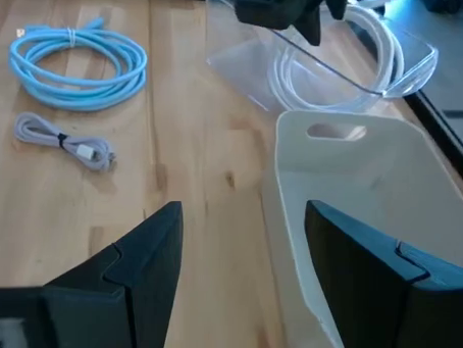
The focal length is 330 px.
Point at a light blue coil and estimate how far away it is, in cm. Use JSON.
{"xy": [94, 94], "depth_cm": 35.1}
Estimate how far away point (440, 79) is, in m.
2.19
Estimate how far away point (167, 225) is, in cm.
8.7
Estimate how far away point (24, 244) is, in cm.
25.5
